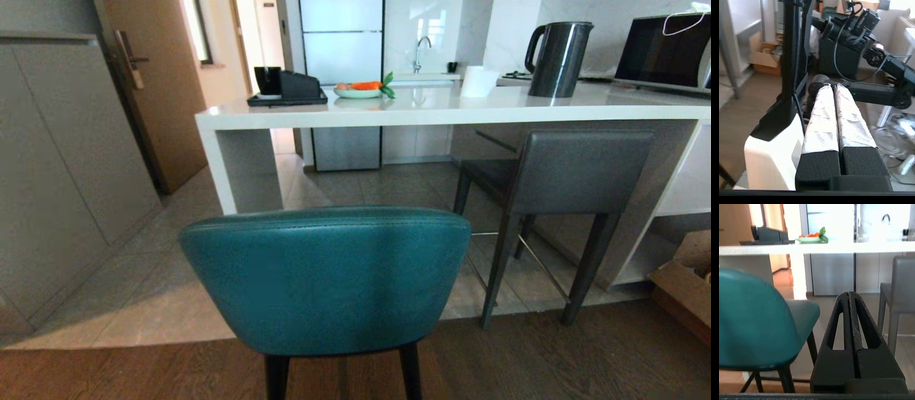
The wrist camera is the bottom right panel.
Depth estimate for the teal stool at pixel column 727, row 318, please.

The teal stool at pixel column 727, row 318 sits about 0.43 metres away.

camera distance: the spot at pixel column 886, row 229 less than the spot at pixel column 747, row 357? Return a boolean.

False

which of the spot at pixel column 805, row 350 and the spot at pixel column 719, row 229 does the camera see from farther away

It would be the spot at pixel column 719, row 229.

